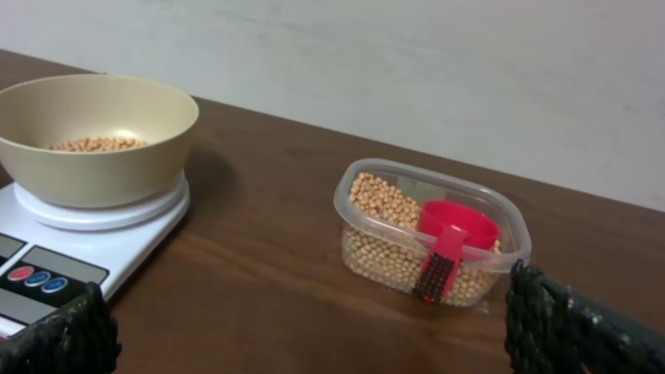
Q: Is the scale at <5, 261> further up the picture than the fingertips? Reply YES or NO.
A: YES.
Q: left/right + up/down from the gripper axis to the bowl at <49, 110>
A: Left by 23.4 centimetres; down by 2.8 centimetres.
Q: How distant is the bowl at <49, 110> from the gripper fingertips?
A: Approximately 37.2 centimetres.
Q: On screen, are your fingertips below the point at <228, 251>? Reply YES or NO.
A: YES.
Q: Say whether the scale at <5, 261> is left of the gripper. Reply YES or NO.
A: YES.
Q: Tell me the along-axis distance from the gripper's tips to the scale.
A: Approximately 15.8 centimetres.
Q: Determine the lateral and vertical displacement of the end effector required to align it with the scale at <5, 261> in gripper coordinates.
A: Left by 21.1 centimetres; down by 10.3 centimetres.
